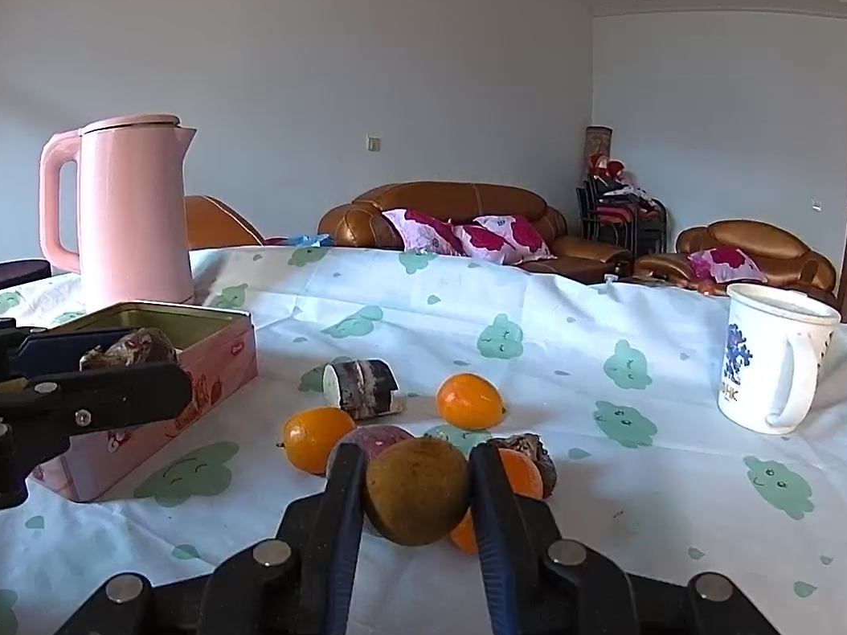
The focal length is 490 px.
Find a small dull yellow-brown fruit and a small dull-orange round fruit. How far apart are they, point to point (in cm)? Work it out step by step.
Small dull yellow-brown fruit: pixel (418, 482), depth ≈ 10.4 cm
Small dull-orange round fruit: pixel (311, 432), depth ≈ 24.6 cm
Offset in the image plane ≈ 5.7 cm
Depth offset = 24.6 − 10.4 = 14.2 cm
Straight-line distance = √(offset in the image plane² + depth offset²) = √(5.7² + 14.2²) = 15.3 cm
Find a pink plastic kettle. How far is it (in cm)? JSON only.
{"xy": [132, 243], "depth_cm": 46.5}
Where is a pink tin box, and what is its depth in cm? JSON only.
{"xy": [213, 341], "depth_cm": 31.8}
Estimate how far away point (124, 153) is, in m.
0.432
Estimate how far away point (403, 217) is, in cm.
273.8
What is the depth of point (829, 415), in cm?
28.8
